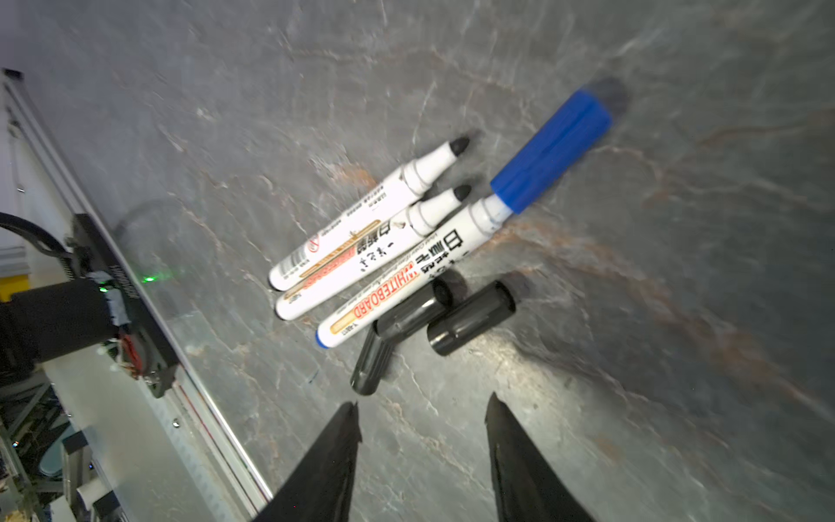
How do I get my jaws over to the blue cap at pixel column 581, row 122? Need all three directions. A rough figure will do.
right 2 inches, up 3 inches and forward 1 inch

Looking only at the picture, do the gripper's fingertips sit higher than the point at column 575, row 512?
yes

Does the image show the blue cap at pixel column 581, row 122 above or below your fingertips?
above

